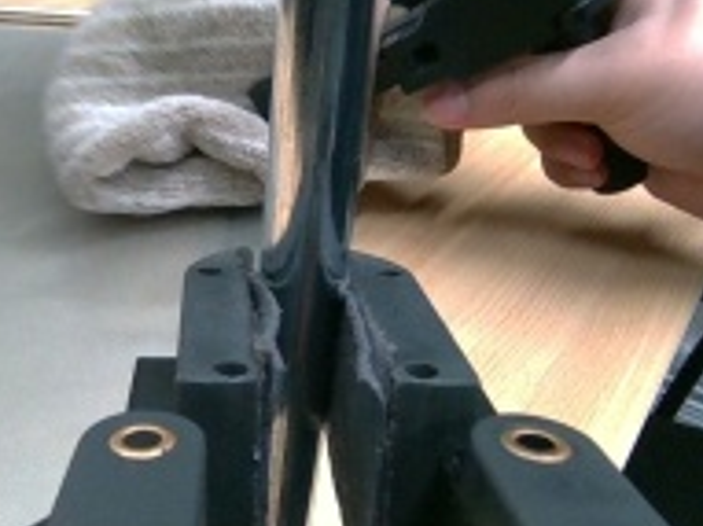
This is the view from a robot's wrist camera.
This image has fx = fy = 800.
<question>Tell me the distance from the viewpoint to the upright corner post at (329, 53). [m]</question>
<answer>Around 0.083 meters.</answer>
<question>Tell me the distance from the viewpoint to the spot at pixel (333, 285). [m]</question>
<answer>Around 0.095 meters.</answer>
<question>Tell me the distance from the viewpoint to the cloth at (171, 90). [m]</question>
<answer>Around 0.318 meters.</answer>
